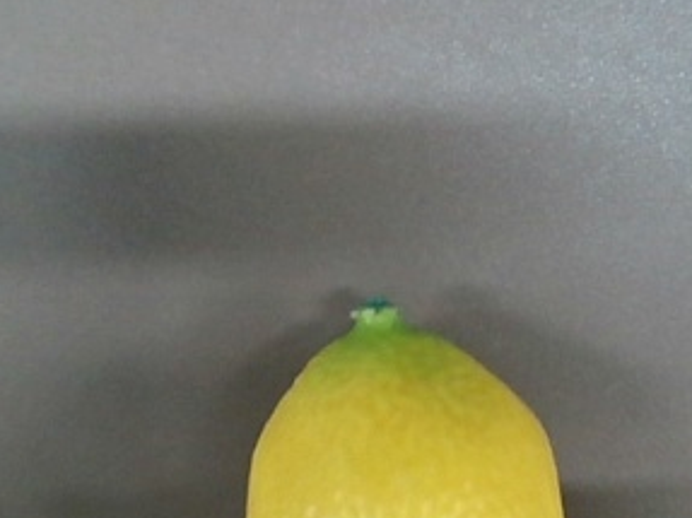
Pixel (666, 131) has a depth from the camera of 0.18 m.
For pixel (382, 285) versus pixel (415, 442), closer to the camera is pixel (415, 442).
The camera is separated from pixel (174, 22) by 0.18 m.
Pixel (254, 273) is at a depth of 0.19 m.
